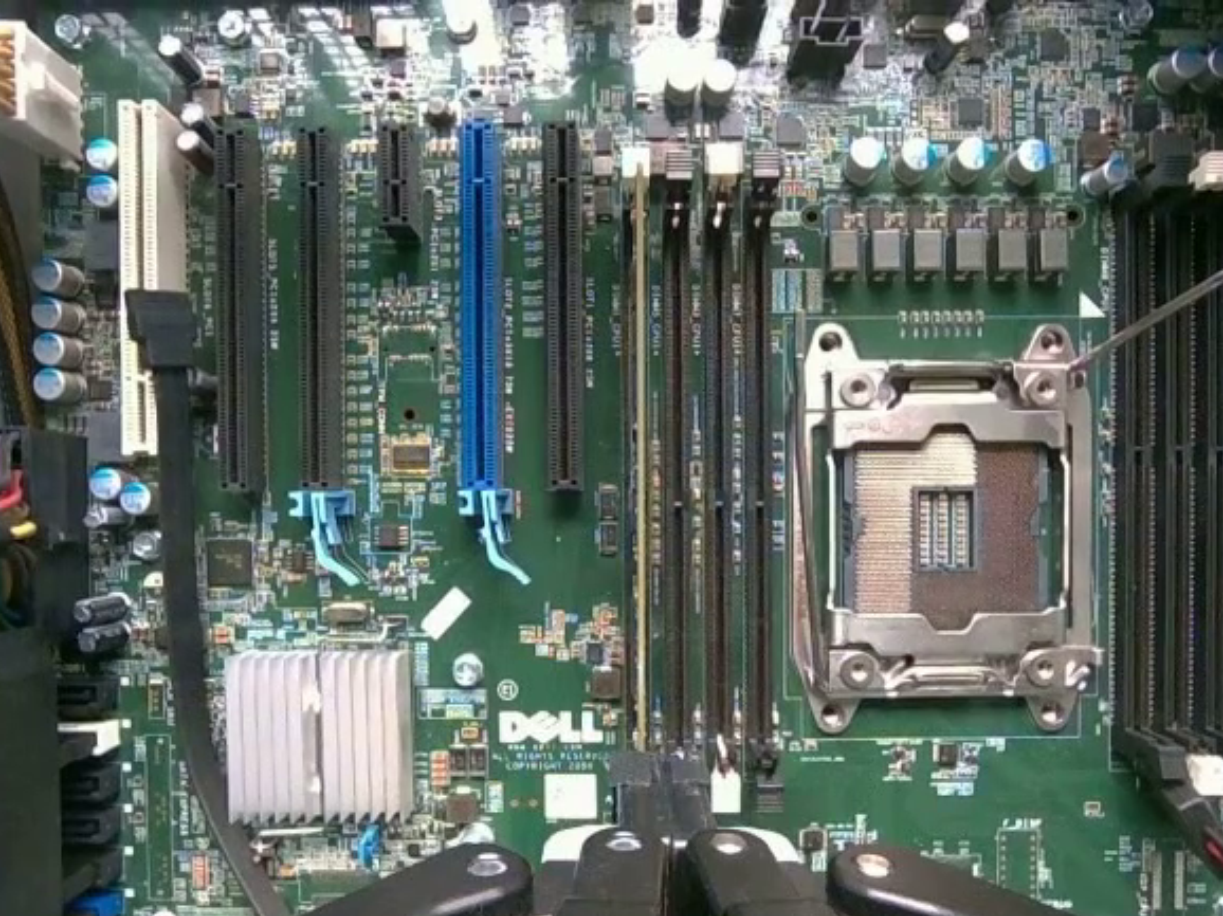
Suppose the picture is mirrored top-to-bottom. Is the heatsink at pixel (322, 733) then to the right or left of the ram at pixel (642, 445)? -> Left
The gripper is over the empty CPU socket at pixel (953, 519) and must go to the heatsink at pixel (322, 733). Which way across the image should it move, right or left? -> Left
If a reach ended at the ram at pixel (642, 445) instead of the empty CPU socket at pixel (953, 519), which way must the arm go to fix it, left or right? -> Right
